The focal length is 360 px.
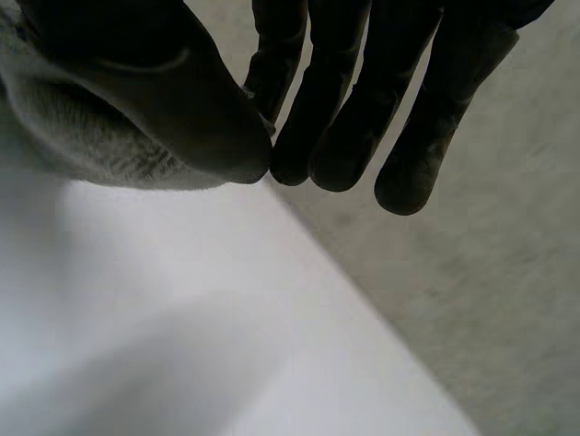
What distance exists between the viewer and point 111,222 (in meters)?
0.349

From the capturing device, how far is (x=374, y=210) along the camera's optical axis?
0.657 metres

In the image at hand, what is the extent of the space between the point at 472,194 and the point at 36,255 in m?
0.586

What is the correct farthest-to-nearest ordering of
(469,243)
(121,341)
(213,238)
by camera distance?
(469,243), (213,238), (121,341)

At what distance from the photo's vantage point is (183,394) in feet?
0.879

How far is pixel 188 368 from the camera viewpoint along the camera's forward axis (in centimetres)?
28.8

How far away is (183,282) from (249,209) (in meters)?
0.258

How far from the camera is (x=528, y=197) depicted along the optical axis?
0.556 metres

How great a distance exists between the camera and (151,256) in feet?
1.161

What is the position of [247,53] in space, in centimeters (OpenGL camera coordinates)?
(-8.8, 34.0, -74.2)

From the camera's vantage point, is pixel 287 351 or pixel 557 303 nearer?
pixel 287 351

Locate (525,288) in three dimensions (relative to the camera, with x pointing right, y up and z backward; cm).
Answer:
(36.8, -11.1, -56.6)

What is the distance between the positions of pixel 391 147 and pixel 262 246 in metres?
0.290

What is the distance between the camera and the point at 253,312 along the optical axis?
0.408 metres

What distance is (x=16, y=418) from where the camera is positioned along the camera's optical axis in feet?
0.631

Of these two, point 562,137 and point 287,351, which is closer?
point 287,351

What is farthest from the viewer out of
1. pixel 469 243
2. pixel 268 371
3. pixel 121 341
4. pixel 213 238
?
pixel 469 243

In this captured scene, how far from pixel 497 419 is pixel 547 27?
61.6 cm

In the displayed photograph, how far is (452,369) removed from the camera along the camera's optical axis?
619 mm

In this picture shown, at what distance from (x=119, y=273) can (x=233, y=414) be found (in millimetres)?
150

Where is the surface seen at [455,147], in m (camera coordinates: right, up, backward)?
(0.271, 0.115, -0.594)

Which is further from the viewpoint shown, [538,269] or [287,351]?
[538,269]

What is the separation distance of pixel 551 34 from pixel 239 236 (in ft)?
1.782
